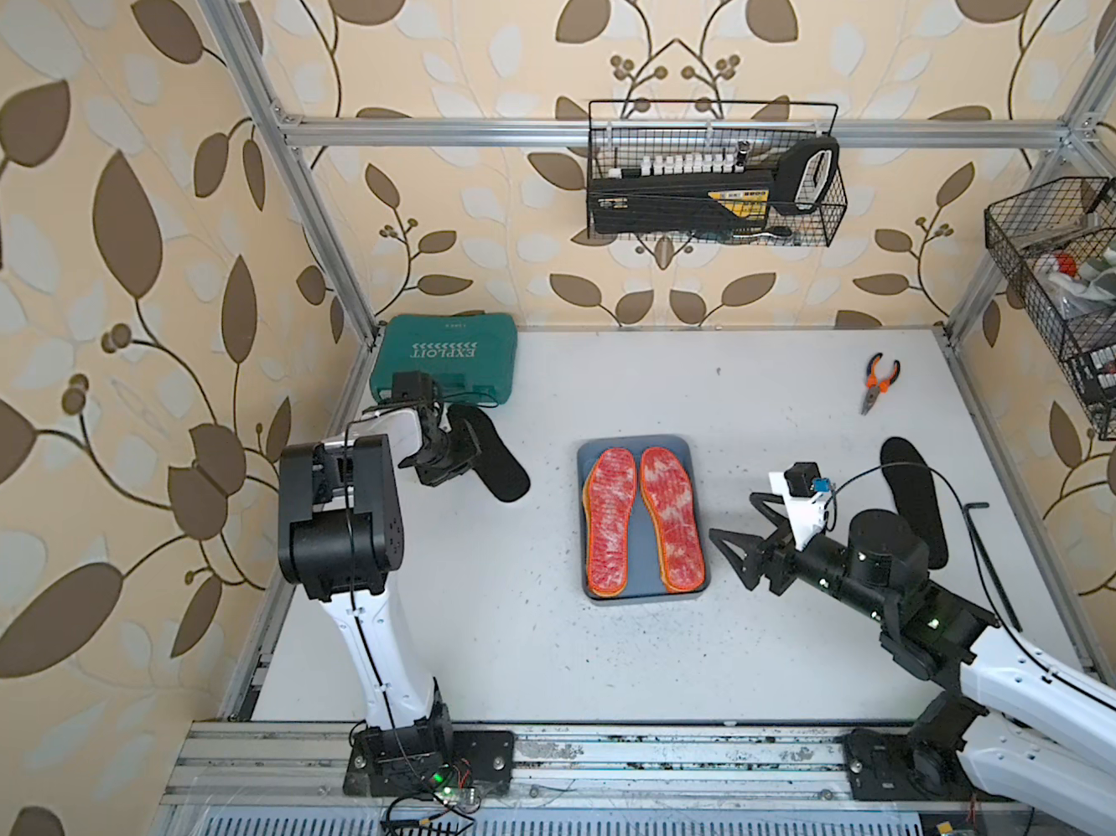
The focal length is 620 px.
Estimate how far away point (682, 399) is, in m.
1.121
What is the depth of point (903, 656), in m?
0.587
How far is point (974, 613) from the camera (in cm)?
58.5
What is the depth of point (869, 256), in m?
1.122
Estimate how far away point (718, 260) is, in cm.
113.7
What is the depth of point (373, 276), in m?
1.173
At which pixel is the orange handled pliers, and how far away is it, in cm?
(874, 384), 112.8 cm
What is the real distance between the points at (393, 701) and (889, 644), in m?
0.499
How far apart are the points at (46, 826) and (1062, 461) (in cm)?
135.6
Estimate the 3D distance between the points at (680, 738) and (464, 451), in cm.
49.0
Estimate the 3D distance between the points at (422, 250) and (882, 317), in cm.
90.6
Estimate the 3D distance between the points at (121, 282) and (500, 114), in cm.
53.7
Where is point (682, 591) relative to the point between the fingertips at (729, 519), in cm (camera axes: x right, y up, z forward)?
-4.8, -12.7, 11.7
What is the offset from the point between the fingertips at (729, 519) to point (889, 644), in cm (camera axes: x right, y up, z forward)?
13.0, -9.0, -15.6
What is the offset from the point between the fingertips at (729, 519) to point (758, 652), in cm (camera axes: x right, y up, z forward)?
5.4, -20.0, 8.4
